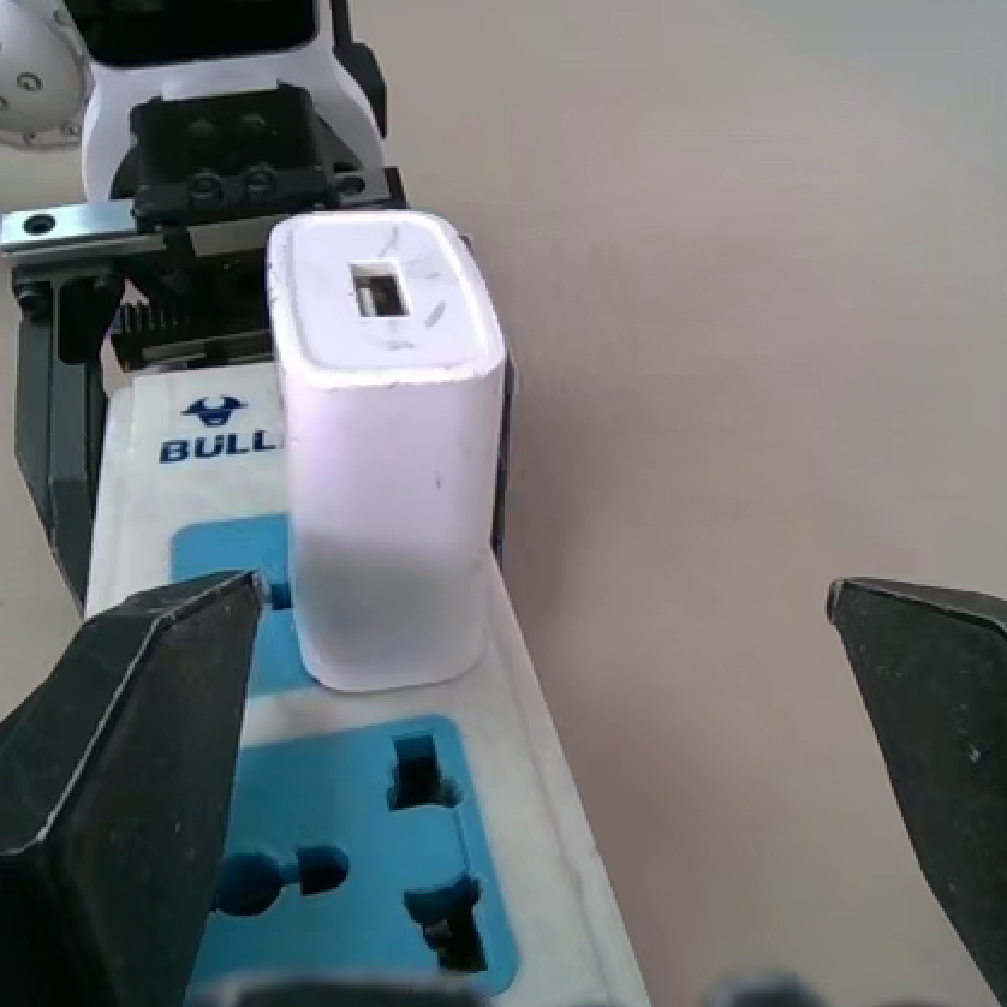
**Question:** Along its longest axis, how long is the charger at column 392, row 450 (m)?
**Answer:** 0.06 m.

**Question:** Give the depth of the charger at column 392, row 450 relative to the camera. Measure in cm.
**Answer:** 11 cm.

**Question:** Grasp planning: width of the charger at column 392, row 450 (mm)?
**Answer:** 26 mm.

